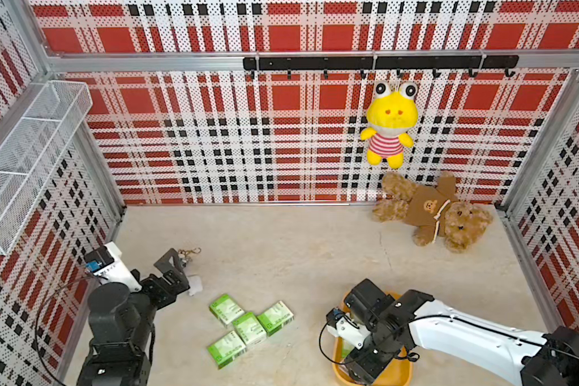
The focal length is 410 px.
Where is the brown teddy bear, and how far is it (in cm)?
(436, 213), 111.2 cm
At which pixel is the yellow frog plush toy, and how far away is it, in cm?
(387, 137), 99.9 cm
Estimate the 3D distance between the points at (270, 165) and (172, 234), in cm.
34.1
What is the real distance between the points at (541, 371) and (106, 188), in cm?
112.1
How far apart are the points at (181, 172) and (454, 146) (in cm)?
77.4
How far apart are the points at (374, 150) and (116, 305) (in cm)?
72.0
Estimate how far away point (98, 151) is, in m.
1.12
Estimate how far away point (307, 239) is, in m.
1.16
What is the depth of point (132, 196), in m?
1.26
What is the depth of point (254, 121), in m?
1.07
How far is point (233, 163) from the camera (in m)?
1.18
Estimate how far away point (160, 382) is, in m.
0.91
